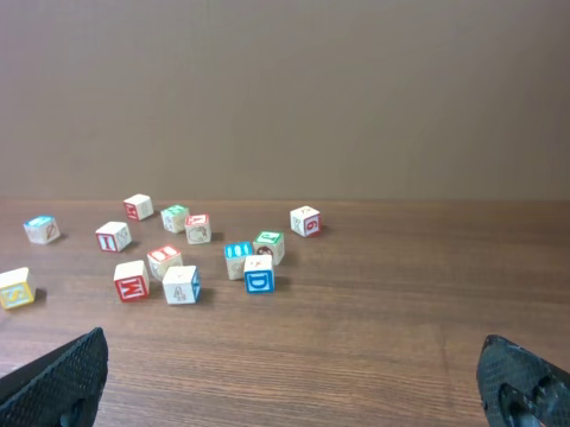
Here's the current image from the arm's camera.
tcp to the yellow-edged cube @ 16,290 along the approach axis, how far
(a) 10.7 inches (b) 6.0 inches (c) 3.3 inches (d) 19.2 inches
(a)
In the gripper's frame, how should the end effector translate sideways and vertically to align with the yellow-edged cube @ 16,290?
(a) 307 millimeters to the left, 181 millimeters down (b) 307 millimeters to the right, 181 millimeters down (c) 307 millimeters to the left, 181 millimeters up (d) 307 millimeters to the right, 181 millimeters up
(a)
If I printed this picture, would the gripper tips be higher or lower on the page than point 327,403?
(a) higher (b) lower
(a)
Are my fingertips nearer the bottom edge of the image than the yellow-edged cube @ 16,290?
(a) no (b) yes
(b)
